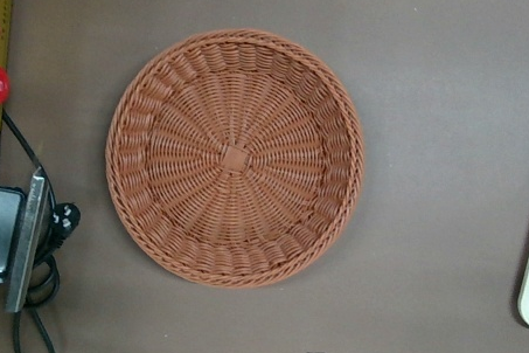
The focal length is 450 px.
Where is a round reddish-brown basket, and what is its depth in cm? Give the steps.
Pixel: (236, 150)
Opposite edges: (105, 158), (362, 158)
Span in the image = 362 − 105 = 257 px
Actual span ≈ 29.0 cm
Depth = focal length × actual span ÷ span in the image = 450 × 29.0 ÷ 257 = 50.8 cm
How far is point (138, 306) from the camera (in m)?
0.57
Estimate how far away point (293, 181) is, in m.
0.55
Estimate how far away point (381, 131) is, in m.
0.57
